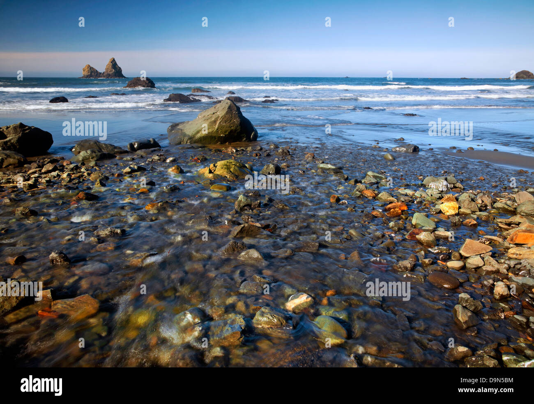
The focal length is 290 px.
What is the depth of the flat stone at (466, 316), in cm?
293.0
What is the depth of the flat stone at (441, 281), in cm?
355.1
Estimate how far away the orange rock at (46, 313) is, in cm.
304.1
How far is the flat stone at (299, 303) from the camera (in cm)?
320.1
